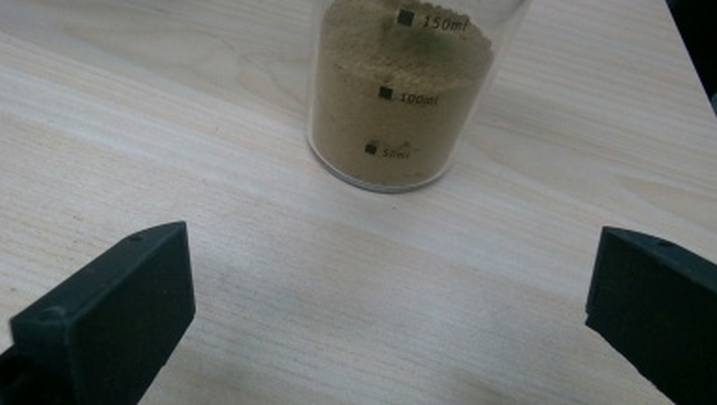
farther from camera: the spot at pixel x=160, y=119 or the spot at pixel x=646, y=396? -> The spot at pixel x=160, y=119.
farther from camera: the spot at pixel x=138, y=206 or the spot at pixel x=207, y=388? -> The spot at pixel x=138, y=206.
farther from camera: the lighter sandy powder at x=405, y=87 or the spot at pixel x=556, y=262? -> The spot at pixel x=556, y=262.
